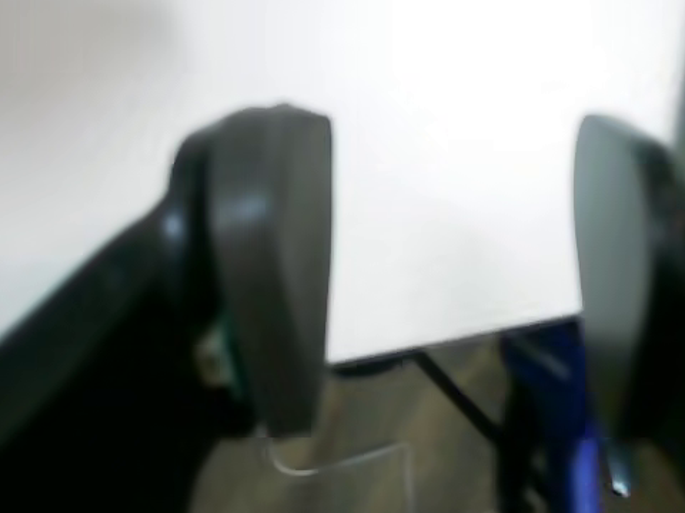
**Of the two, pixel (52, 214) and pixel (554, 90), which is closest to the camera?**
Pixel (52, 214)

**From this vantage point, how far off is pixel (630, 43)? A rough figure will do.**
19 cm

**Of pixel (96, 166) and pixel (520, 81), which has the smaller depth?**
Pixel (96, 166)

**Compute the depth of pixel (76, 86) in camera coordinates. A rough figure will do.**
15 cm

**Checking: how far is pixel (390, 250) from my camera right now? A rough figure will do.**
19 cm

